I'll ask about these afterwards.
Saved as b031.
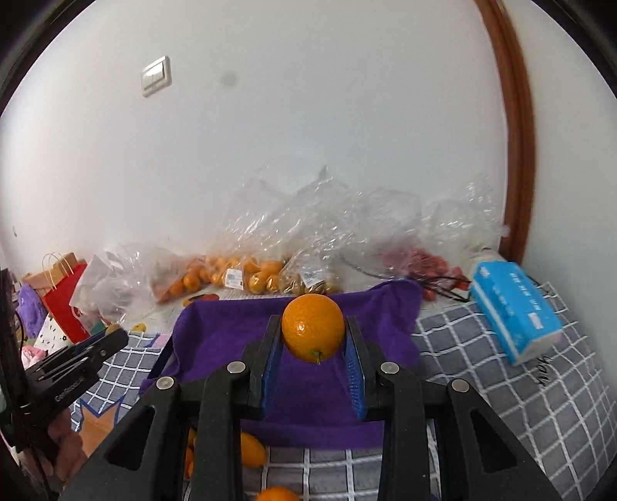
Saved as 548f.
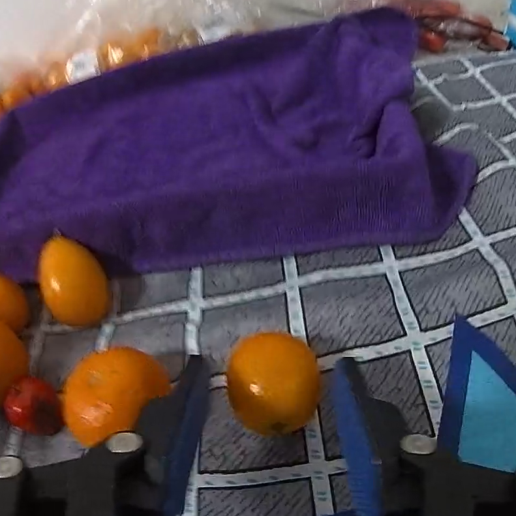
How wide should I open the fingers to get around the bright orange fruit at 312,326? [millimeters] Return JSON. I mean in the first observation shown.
{"estimate_mm": 29}
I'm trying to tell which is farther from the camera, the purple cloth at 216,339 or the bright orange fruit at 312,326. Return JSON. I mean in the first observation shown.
{"estimate": "purple cloth"}
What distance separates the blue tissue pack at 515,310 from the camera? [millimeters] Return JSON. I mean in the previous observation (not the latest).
{"estimate_mm": 210}
